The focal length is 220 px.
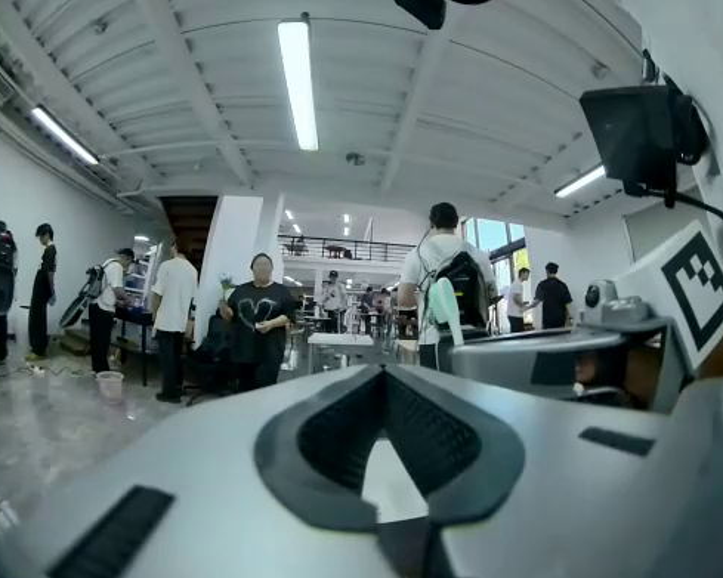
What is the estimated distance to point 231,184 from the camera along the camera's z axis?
2.56 metres

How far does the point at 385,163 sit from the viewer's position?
7.060 ft

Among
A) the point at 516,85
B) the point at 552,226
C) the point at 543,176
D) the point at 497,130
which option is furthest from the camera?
the point at 552,226

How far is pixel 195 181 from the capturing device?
8.311 feet

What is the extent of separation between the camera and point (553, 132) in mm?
1183

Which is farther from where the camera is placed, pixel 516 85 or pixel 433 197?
pixel 433 197

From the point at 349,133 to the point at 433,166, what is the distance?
0.94m

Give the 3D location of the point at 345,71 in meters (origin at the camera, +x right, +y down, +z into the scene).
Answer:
(-0.154, -1.526, 1.154)

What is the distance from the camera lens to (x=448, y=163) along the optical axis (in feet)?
6.28

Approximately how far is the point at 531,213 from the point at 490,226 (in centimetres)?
87.2

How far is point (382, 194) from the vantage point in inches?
100.81

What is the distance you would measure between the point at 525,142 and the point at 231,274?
3438 mm

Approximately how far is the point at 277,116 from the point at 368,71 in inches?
39.12

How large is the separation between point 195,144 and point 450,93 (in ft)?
9.33

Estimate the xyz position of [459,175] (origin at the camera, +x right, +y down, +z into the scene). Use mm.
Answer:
(1065, -1243, 2107)

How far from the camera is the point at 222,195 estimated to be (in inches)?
101.76

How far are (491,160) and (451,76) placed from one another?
100.8cm

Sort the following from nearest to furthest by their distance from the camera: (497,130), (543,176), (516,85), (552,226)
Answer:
(516,85) < (497,130) < (543,176) < (552,226)

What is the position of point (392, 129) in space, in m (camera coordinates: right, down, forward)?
(0.255, -1.411, 1.662)

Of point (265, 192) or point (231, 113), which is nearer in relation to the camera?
point (231, 113)

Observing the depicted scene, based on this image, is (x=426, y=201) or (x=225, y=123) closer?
(x=225, y=123)

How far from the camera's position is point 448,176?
216.6cm

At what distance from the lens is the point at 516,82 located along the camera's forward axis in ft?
3.00
